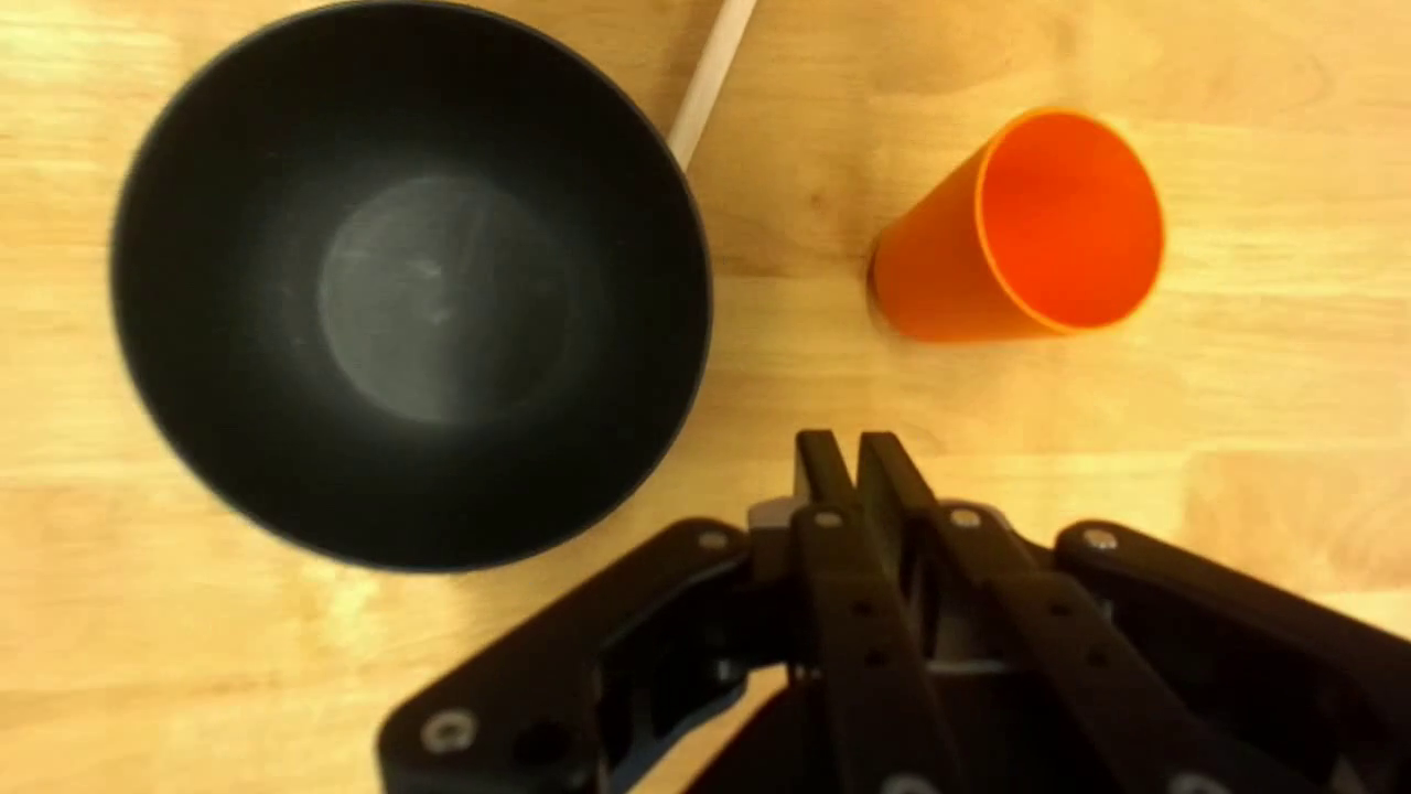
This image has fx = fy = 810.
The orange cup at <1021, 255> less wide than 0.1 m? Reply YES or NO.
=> YES
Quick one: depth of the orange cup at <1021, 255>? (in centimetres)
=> approximately 31.7 cm
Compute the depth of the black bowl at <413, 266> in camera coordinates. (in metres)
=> approximately 0.301 m
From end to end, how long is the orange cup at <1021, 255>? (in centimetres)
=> approximately 10.0 cm
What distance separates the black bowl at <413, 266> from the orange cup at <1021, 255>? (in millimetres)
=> approximately 233 mm
